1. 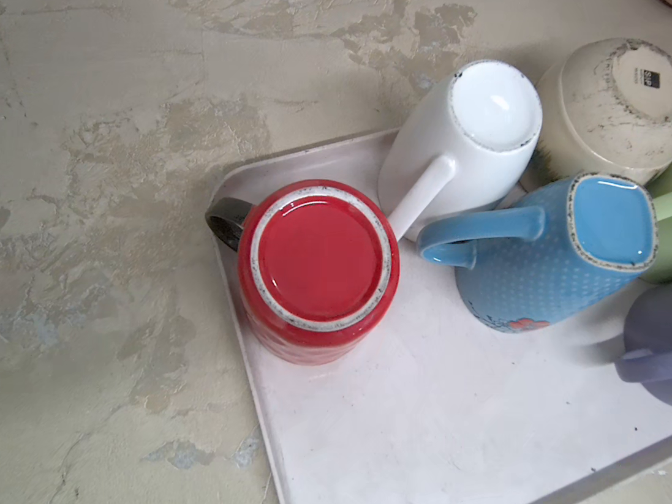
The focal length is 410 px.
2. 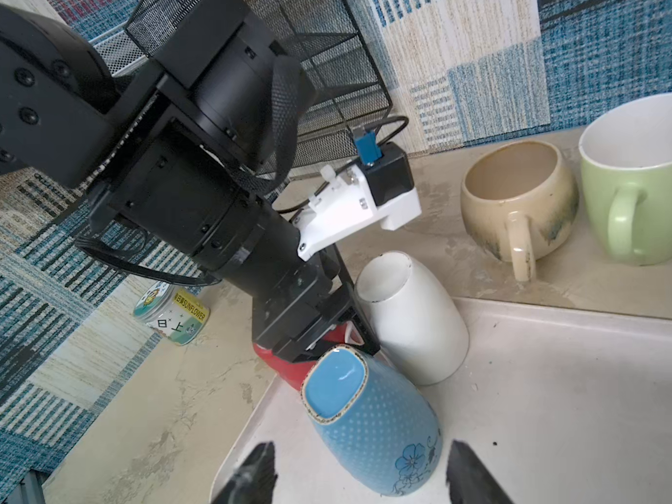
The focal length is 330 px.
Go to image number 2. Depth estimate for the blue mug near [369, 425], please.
22.0 cm
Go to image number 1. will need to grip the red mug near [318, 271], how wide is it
7.9 cm
